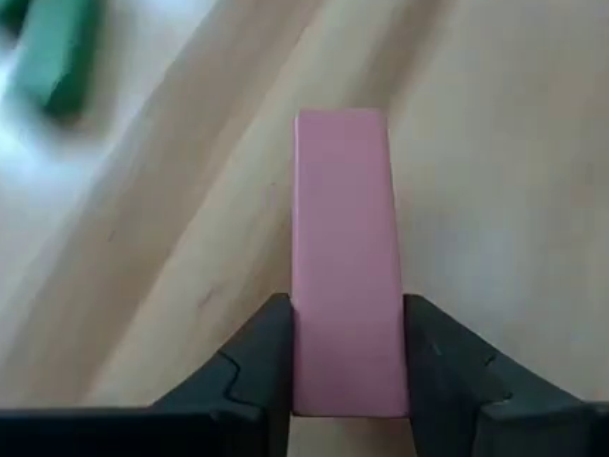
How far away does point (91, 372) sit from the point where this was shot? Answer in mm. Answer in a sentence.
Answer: The estimated depth of point (91, 372) from the camera is 128 mm.
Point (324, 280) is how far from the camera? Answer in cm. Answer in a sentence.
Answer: In camera coordinates, point (324, 280) has a depth of 10.0 cm.
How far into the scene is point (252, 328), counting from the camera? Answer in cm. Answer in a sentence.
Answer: Point (252, 328) lies at roughly 8.6 cm from the camera.
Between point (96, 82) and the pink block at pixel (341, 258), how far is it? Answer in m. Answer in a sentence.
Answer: The pink block at pixel (341, 258) and point (96, 82) sit about 0.132 m from each other.
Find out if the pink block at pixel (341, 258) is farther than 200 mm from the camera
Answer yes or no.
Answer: no
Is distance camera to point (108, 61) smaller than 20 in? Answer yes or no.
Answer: yes
